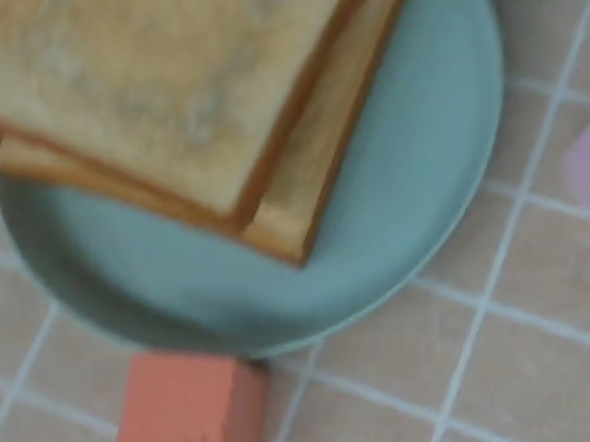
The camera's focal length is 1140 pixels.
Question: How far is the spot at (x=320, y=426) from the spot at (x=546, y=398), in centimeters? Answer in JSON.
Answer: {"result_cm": 7.4}

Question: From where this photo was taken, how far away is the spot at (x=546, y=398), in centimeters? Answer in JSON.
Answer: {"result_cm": 36.3}

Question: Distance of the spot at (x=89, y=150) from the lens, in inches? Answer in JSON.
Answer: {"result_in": 14.6}

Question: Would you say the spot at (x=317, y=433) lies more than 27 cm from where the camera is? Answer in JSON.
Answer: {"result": true}

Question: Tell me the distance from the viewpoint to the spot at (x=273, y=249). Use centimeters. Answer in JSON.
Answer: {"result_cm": 38.6}

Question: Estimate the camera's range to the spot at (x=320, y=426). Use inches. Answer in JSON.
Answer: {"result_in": 15.0}

